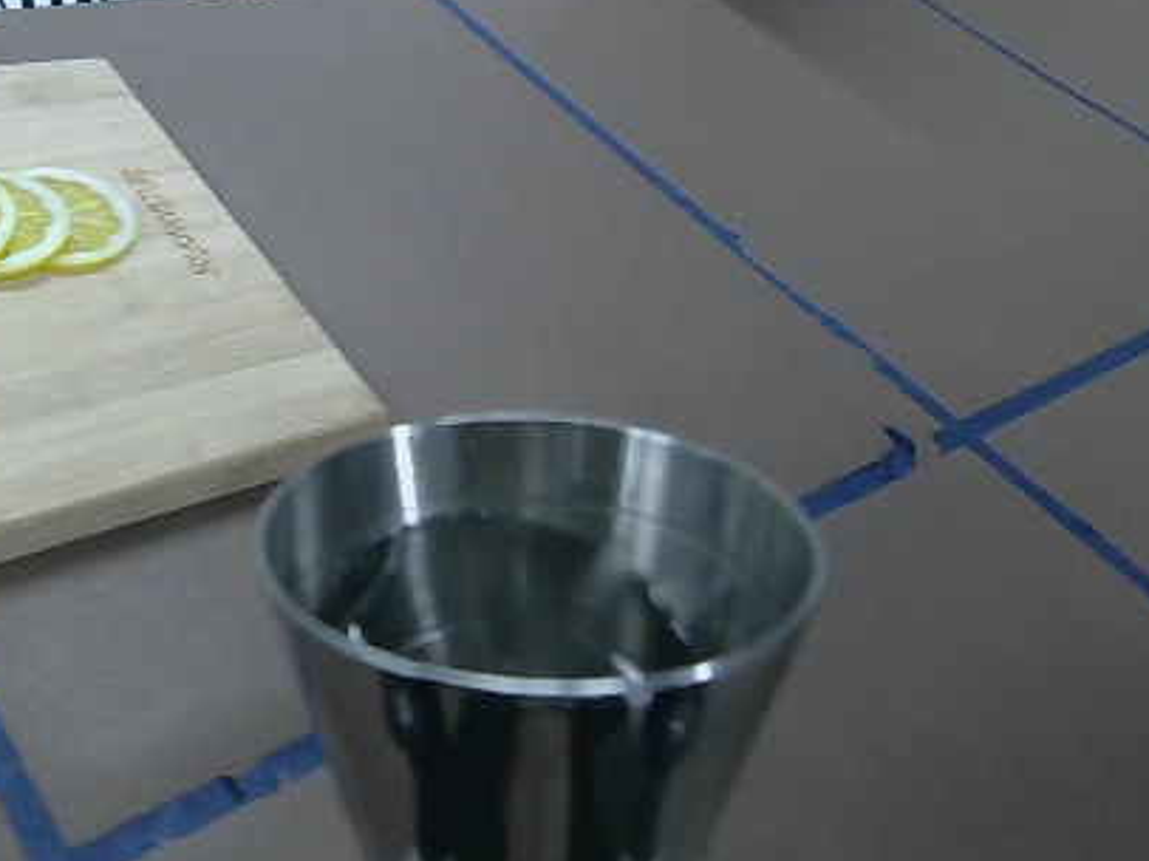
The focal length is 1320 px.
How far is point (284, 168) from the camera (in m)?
0.578
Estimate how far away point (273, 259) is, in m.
0.525
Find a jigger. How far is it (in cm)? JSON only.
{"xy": [547, 613], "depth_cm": 14.0}
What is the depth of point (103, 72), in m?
0.574
